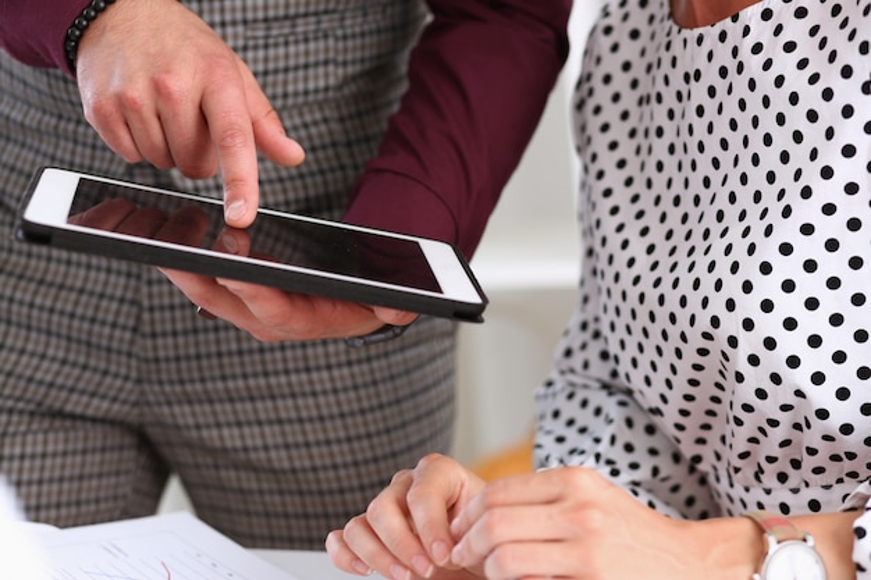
The length of the tablet screen at (x=252, y=239) is what in inches? Reply in plain English.
=> Judging from the image, the tablet screen at (x=252, y=239) is about 7.4 in long.
Give me the depth of the tablet computer at (x=249, y=246). Measure in inches. Reply in plain English.
=> The distance from the camera to the tablet computer at (x=249, y=246) is 39.3 in.
How long is the tablet computer at (x=249, y=246) in actual size in inches? Reply in plain English.
=> End to end, the tablet computer at (x=249, y=246) spans about 9.2 in.
How far does the tablet screen at (x=252, y=239) lie from the point of view of this shot in inches? Reply in plain English.
=> The tablet screen at (x=252, y=239) is at a depth of 39.9 in.
